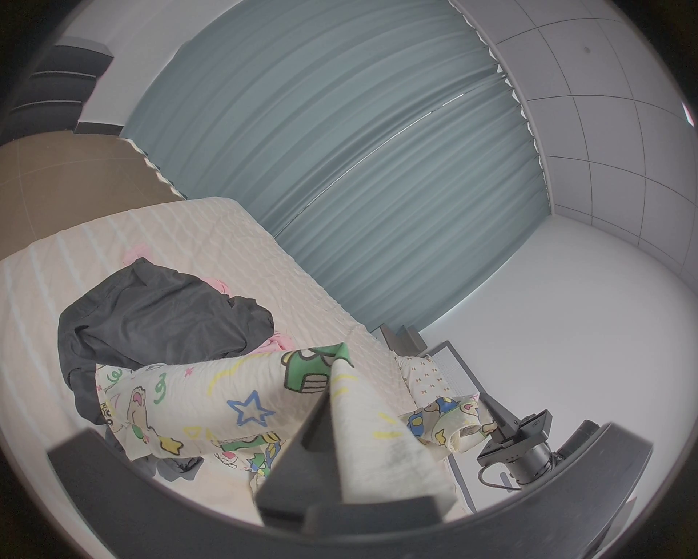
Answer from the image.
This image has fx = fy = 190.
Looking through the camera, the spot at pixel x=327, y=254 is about 143 centimetres away.
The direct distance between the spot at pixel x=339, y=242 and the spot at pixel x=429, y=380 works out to 126 centimetres.
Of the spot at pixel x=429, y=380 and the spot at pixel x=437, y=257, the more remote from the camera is the spot at pixel x=437, y=257.
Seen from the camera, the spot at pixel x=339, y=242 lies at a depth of 140 centimetres.
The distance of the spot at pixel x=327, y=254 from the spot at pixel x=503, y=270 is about 183 centimetres.
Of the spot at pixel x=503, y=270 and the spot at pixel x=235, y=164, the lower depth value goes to the spot at pixel x=235, y=164.
